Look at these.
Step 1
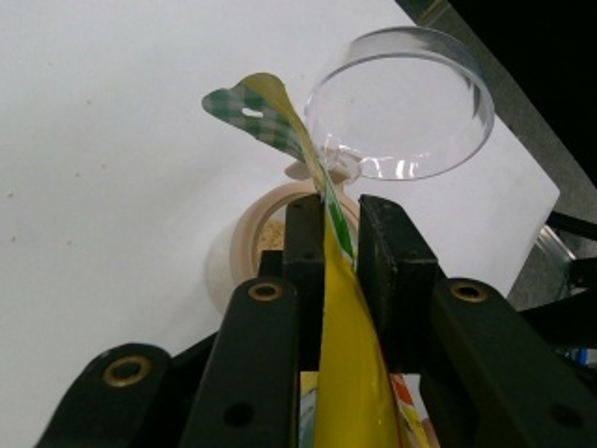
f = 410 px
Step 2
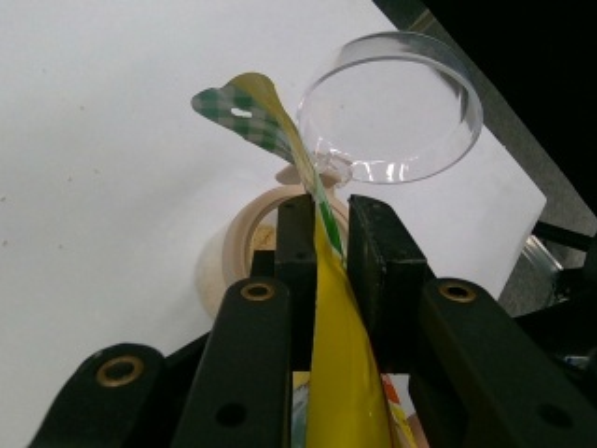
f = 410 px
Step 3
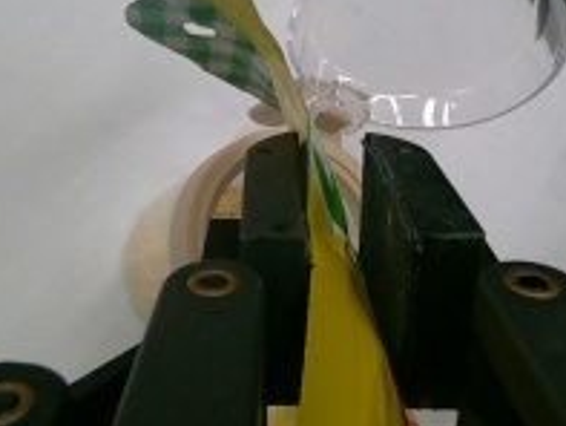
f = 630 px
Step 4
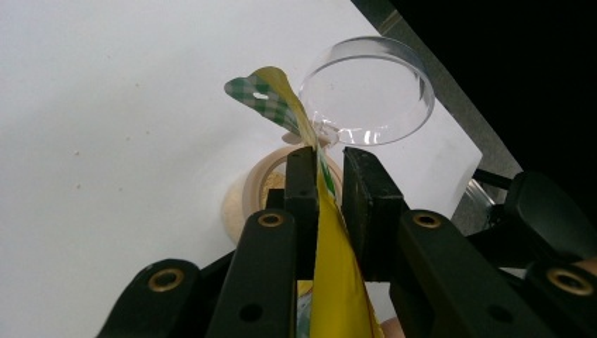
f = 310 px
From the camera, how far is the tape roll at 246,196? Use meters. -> approx. 0.20m
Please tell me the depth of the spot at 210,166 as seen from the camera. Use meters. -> approx. 0.28m
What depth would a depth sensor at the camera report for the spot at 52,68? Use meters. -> approx. 0.25m
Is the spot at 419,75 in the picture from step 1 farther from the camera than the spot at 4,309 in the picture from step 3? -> no
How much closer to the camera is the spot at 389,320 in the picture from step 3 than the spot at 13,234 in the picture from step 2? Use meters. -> 0.15m
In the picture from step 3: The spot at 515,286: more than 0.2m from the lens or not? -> no
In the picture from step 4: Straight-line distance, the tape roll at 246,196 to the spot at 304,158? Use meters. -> approx. 0.10m
